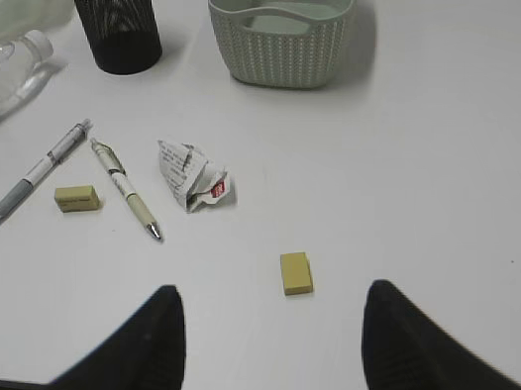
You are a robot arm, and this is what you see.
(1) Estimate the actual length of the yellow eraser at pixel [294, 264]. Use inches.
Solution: Approximately 1.3 inches
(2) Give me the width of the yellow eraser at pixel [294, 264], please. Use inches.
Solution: Approximately 0.8 inches
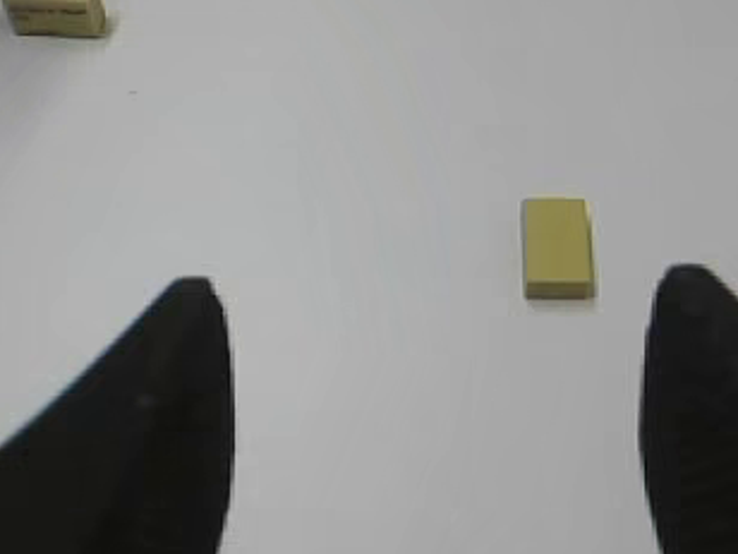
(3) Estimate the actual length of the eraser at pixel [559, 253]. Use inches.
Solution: Approximately 1.3 inches
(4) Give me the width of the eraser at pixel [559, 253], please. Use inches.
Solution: Approximately 0.8 inches
